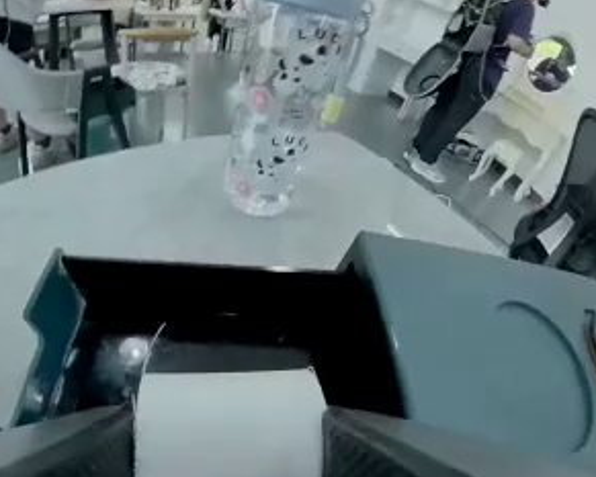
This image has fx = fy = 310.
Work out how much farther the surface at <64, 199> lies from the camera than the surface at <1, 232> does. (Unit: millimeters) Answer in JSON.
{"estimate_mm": 52}

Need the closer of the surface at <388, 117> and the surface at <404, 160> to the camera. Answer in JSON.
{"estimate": "surface at <404, 160>"}

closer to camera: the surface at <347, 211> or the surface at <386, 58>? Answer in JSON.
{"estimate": "surface at <347, 211>"}

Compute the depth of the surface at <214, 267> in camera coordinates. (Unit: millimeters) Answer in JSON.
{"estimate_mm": 149}

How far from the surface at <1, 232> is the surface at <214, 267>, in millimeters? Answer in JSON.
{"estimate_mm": 231}

